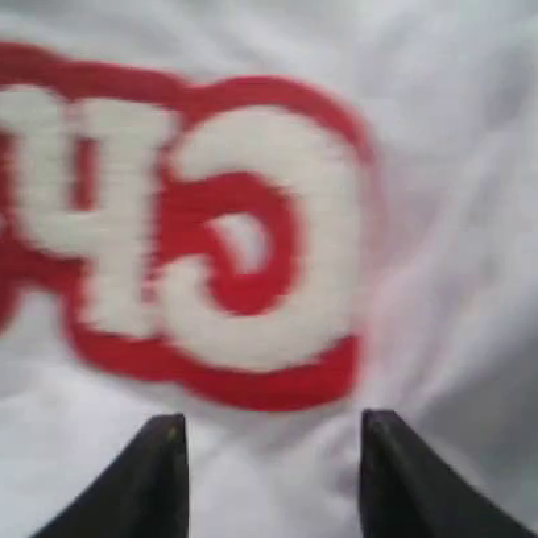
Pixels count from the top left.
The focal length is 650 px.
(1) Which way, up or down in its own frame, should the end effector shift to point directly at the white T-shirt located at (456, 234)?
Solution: Up.
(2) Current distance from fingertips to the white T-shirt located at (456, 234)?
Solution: 8.7 cm.
